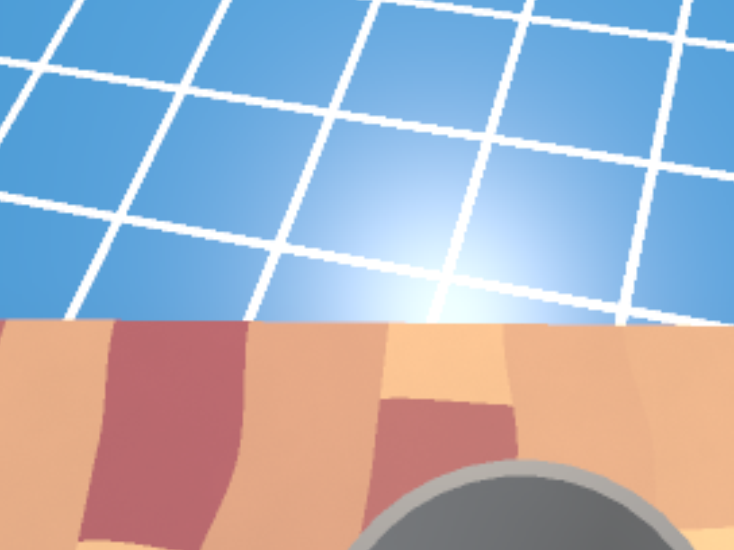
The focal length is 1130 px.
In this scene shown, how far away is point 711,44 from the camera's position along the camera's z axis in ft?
1.152

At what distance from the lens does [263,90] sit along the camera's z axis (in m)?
0.368

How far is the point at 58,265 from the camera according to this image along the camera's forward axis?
34.3 cm

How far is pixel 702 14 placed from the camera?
35.8cm
